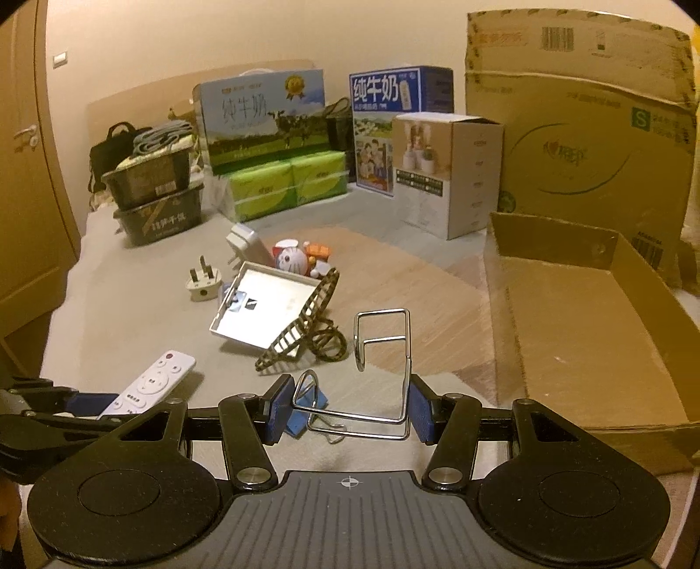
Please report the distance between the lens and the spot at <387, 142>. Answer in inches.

24

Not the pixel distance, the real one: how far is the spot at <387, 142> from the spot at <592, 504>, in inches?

27

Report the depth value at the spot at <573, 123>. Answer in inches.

13

